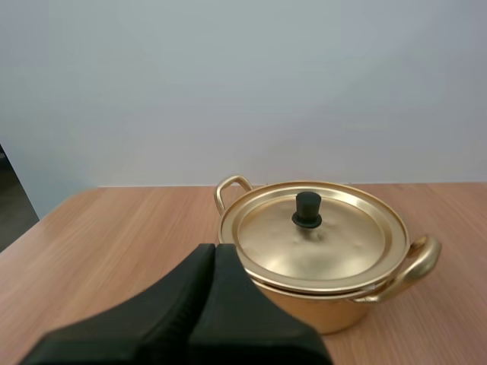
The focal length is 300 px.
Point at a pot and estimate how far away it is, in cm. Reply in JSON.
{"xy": [323, 247], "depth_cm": 24.4}
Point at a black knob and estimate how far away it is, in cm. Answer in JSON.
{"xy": [307, 217], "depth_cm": 26.6}
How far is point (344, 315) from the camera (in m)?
0.224
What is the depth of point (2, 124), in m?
0.485
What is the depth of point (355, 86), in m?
0.424
